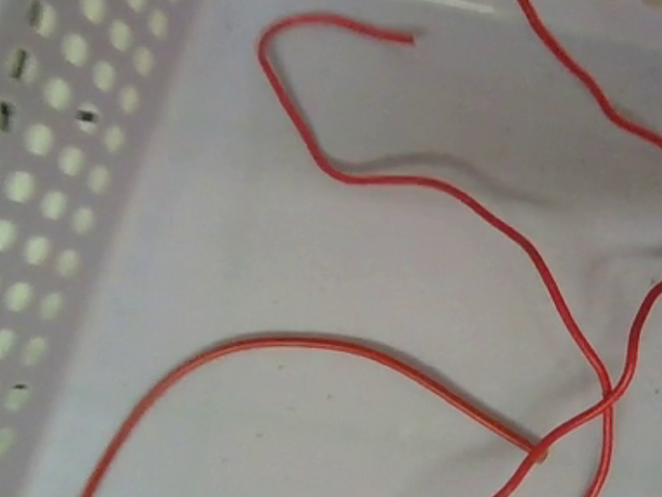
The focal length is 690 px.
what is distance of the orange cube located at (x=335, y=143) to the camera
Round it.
I can't answer that: there isn't an orange cube in the photo.
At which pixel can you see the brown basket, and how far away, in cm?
This photo doesn't show any brown basket.
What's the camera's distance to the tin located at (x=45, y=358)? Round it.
This photo doesn't show any tin.
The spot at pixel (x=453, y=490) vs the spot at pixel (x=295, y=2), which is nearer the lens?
The spot at pixel (x=453, y=490).
